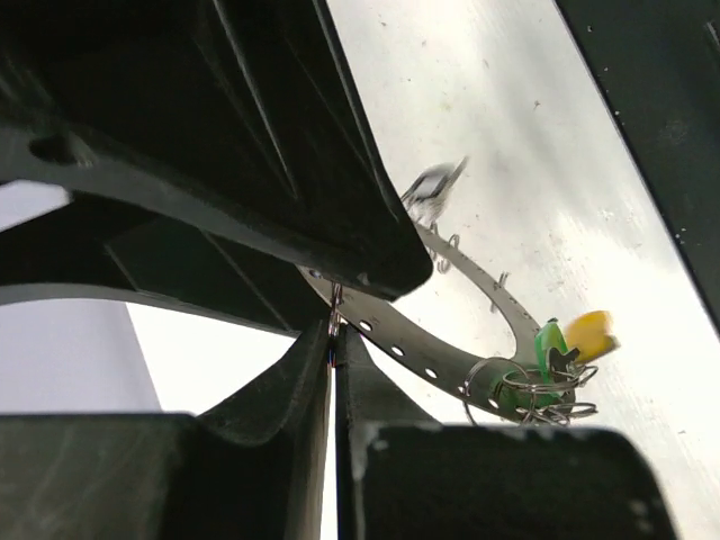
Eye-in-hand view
nearest pick (the spot at (199, 336), the spot at (19, 99)) ... the spot at (19, 99)
estimated depth of the spot at (71, 149) ... 8.0 cm
deeper object, the spot at (10, 116) vs the spot at (21, 389) ... the spot at (21, 389)
nearer to lens (the spot at (416, 30) / the spot at (237, 368)) ... the spot at (416, 30)
Distance (the spot at (237, 368), the spot at (19, 99)) ... 56.1 cm
